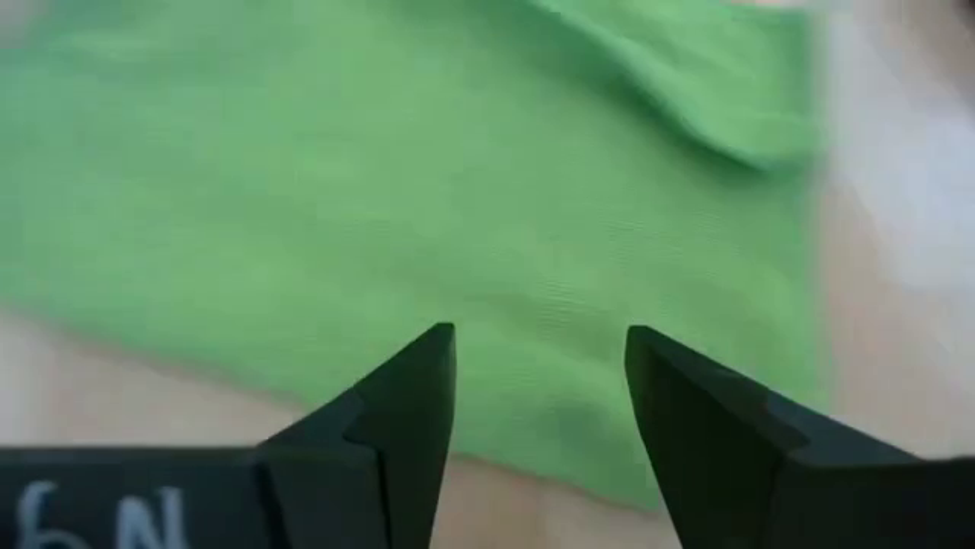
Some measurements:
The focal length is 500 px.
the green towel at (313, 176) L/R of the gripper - left
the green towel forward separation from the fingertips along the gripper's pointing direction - 0.078 m
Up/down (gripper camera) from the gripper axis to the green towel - up
